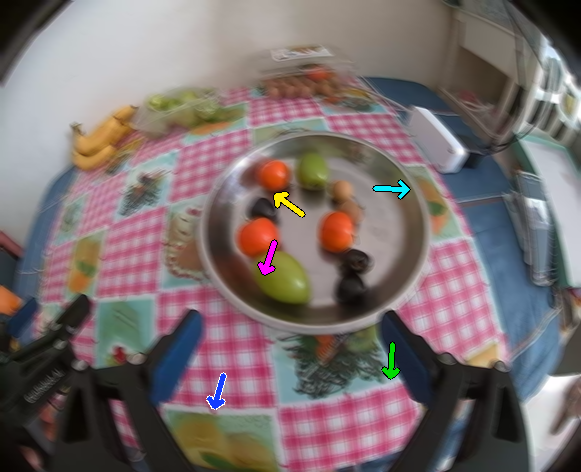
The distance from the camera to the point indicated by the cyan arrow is 0.216 m.
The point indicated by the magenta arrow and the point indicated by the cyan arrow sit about 0.176 m from each other.
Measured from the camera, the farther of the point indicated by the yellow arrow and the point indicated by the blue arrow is the point indicated by the yellow arrow.
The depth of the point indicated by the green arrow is 0.162 m.
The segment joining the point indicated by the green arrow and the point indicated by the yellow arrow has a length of 0.228 m.
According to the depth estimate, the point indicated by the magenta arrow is 0.187 m from the camera.
